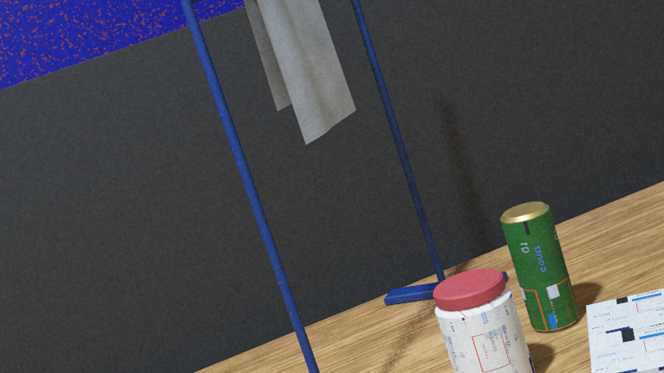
Operator: Find the depth of the can seen at (540,266).
Robot: Approximately 1.15m.
Operator: whats closer to the camera pixel (428,238) or the jar seen at (484,336)
Robot: I'd say the jar seen at (484,336).
Operator: the depth at pixel (231,247)?
Robot: Estimated at 1.47m.
Operator: Which is nearest the camera out of pixel (420,207) and pixel (560,125)?
Robot: I'd say pixel (420,207).
Operator: Any idea how far the can seen at (540,266) is from the jar seen at (484,336)?
Robot: 0.15m or so.
Operator: Would you say pixel (550,238) sits under 0.9m away from the camera?
Robot: Nope
